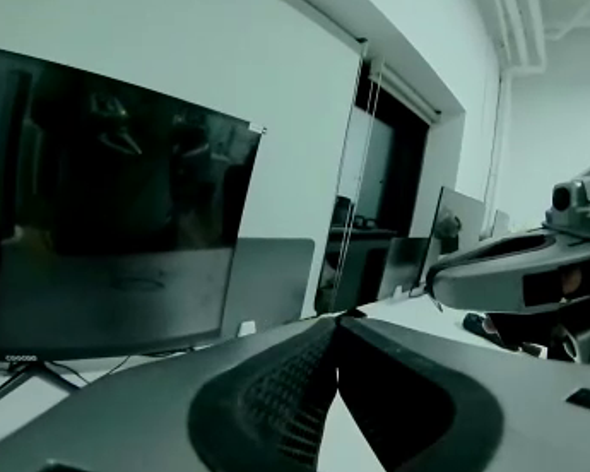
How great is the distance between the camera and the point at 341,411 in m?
0.440

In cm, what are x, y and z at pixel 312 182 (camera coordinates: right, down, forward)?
(5.7, -18.5, 87.4)

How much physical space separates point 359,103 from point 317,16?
0.489 m

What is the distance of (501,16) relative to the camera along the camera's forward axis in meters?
1.189

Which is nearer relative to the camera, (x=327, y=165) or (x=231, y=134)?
(x=231, y=134)

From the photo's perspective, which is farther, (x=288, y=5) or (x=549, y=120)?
(x=549, y=120)

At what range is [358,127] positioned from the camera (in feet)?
3.736

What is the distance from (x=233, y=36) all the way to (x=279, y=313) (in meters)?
0.734

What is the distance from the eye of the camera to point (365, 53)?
85.2 cm

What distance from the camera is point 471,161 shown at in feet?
4.983

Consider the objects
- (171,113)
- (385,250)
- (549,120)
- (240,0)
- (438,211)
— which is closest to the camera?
(171,113)

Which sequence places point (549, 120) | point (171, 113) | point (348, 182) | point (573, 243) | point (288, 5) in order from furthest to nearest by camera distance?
point (549, 120), point (348, 182), point (288, 5), point (171, 113), point (573, 243)

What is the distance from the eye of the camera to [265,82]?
663 mm

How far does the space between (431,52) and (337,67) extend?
540 mm

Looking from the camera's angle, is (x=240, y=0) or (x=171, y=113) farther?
(x=240, y=0)

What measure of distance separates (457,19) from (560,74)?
1879 millimetres

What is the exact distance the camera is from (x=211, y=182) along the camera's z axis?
13.91 inches

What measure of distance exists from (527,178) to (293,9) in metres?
2.709

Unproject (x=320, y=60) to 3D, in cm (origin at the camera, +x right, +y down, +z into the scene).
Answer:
(7.2, -59.1, 74.6)

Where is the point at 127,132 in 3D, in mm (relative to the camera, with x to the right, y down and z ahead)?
(-197, -112, 263)

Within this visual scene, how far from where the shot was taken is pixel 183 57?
0.517 metres

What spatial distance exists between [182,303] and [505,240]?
421 millimetres

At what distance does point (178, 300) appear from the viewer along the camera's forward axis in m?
0.389
